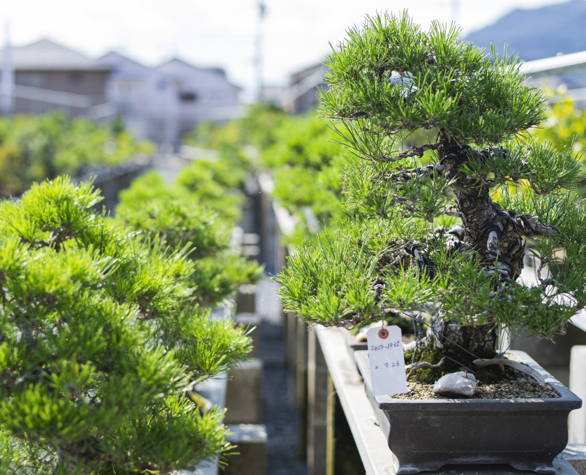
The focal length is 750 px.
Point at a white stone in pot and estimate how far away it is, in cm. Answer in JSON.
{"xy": [455, 385], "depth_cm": 113.7}
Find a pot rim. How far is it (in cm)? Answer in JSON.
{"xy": [475, 404], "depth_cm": 110.6}
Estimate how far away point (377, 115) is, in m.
1.104
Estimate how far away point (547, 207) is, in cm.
120.4
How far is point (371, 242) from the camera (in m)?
1.175
